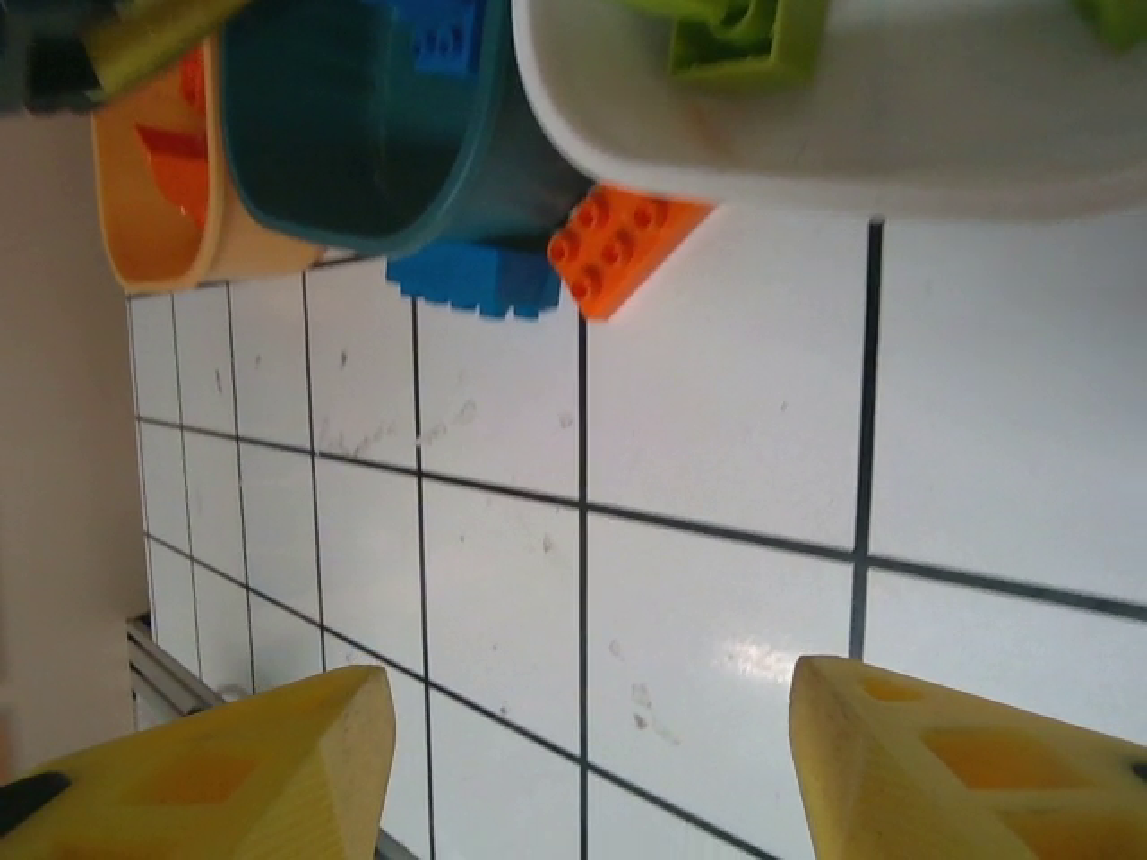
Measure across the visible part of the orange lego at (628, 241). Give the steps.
Real size ~ 3.1 cm
Edge pixels: (585, 200), (655, 267)
Apparent size = sqrt((655 - 585)**2 + (267 - 200)**2) = 97 px
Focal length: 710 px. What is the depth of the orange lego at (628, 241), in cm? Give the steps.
Depth = focal length * real size / apparent size = 710 * 3.1 / 97 = 22.7 cm
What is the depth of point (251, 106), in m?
0.278
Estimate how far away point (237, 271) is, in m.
0.335
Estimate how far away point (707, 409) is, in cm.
21.7
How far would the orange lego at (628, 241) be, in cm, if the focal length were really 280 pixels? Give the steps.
Depth = focal length * real size / apparent size = 280 * 3.1 / 97 = 8.9 cm
